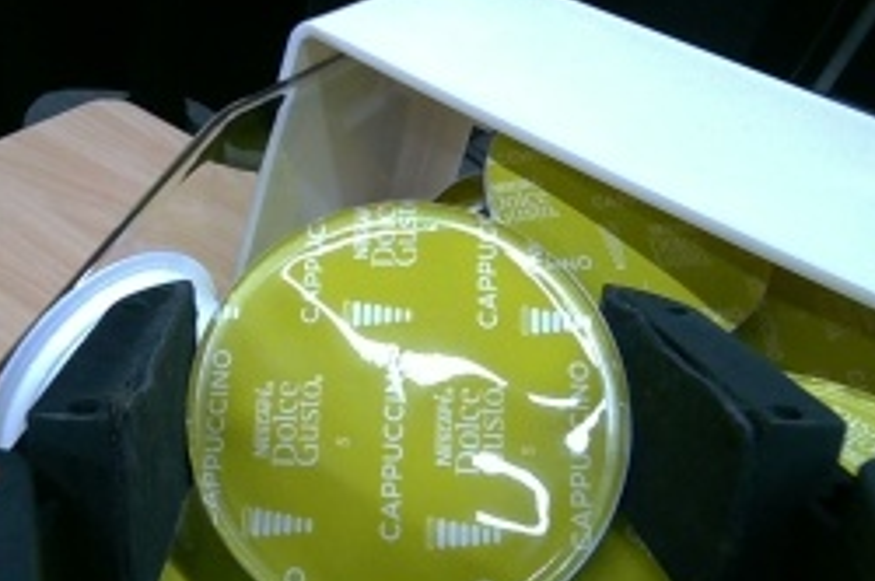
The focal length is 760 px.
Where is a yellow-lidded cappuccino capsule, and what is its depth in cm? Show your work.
Position in the image: (407, 411)
Edges: (190, 421), (628, 421)
Size in the image = 628 - 190 = 438 px
True size: about 4.8 cm
Depth = focal length * true size / size in the image = 760 * 4.8 / 438 = 8.3 cm
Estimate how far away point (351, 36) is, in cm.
13.7
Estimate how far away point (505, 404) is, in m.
0.081
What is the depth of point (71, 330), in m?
0.094
